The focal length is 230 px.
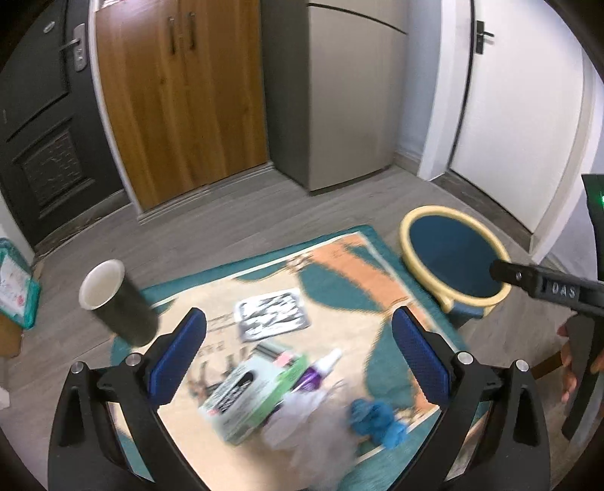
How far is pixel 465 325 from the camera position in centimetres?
51.6

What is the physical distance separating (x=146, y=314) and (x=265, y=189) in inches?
31.95

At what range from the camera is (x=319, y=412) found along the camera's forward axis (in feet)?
0.719

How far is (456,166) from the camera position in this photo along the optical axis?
1176mm

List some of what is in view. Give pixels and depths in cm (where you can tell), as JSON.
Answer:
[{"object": "dark door", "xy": [42, 114]}, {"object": "black-and-white packet", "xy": [271, 313], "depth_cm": 32.1}, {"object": "white door", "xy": [521, 114]}, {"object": "green-and-white box", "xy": [252, 392], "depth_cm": 20.8}, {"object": "wooden cabinet", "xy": [181, 98], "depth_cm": 60.2}, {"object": "teal package", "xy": [15, 287]}]

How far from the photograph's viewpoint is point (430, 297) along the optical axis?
321 mm

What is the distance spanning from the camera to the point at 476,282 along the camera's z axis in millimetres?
425

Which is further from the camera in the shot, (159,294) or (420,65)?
(420,65)

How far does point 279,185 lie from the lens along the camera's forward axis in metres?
1.015

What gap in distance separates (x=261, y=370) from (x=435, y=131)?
3.970 feet

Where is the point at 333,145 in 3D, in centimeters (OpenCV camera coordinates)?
(13.1, -39.5, 83.1)

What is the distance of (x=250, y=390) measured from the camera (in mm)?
212

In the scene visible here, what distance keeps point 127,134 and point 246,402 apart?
841 millimetres

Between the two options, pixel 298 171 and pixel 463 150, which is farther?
pixel 463 150

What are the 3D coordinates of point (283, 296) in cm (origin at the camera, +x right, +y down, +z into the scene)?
(-2.3, 7.3, 34.4)

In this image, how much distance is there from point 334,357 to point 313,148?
73.1cm

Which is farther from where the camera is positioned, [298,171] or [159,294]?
[298,171]

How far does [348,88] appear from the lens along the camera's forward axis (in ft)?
2.282
